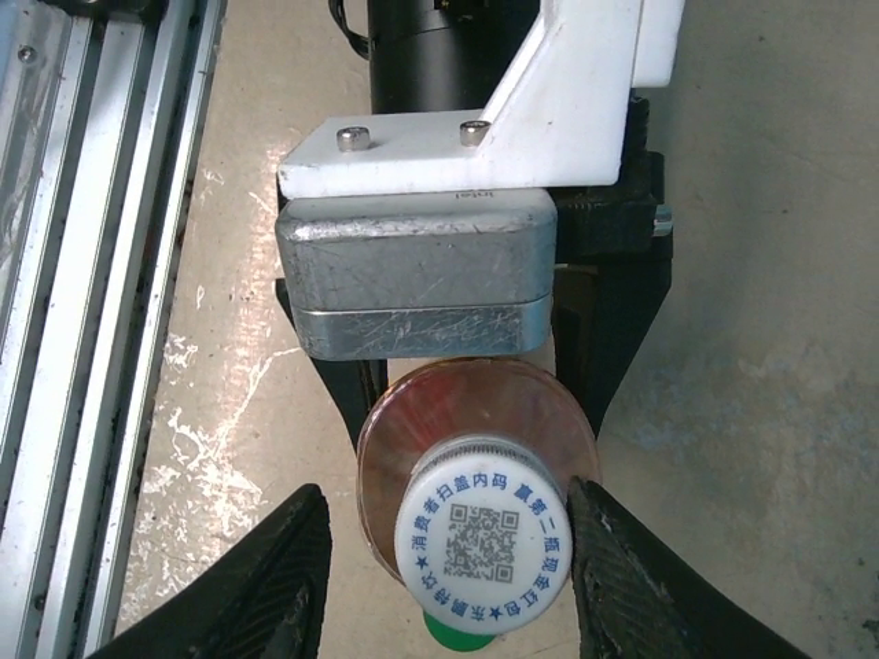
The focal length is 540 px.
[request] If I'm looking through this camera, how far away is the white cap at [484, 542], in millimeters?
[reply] ~89 millimeters.
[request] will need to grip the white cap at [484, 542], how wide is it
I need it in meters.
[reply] ~0.030 meters.
